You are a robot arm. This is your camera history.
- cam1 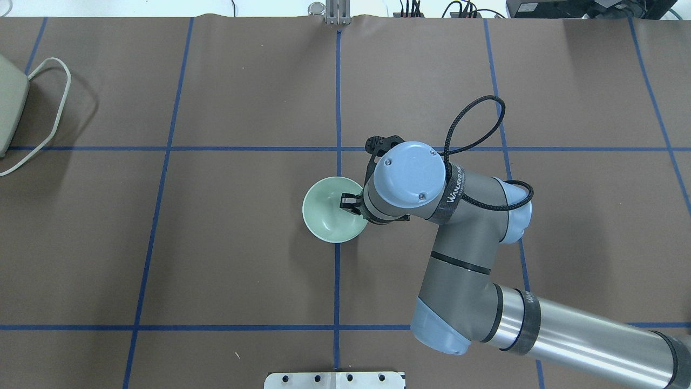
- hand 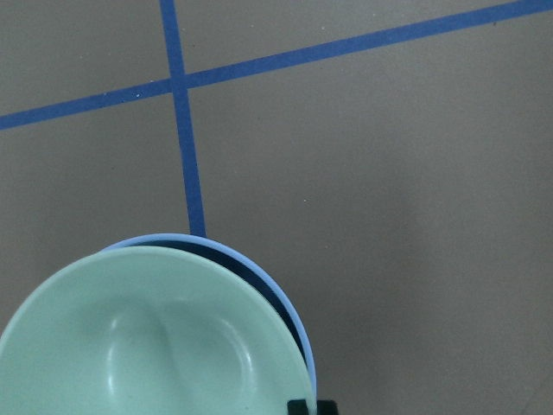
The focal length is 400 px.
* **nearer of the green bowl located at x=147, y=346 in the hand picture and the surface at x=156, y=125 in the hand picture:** The green bowl located at x=147, y=346 in the hand picture
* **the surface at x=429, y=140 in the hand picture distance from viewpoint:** 9.3 in
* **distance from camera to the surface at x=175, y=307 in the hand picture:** 7.8 in
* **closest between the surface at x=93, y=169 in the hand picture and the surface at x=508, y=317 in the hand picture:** The surface at x=508, y=317 in the hand picture
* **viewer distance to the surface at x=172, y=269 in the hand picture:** 7.3 in
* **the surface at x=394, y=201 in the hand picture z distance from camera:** 9.3 in
